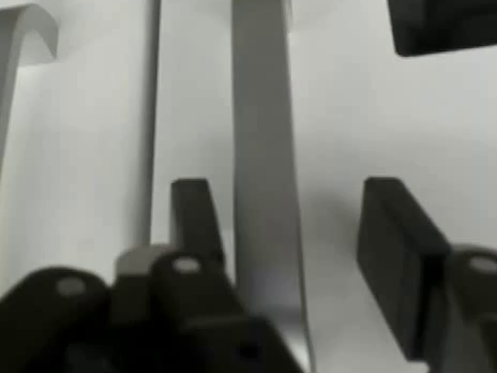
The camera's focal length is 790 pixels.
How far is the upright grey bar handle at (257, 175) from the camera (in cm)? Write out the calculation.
True size ≈ 1.2 cm
Opposite edges: (234, 177), (296, 172)
Apparent size = sqrt((296 - 234)^2 + (177 - 172)^2) = 62 px
Distance from the camera = focal length * true size / apparent size = 790 * 1.2 / 62 = 15.3 cm
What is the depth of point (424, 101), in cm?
18.4
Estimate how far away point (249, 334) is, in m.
0.100
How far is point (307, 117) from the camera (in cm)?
18.9
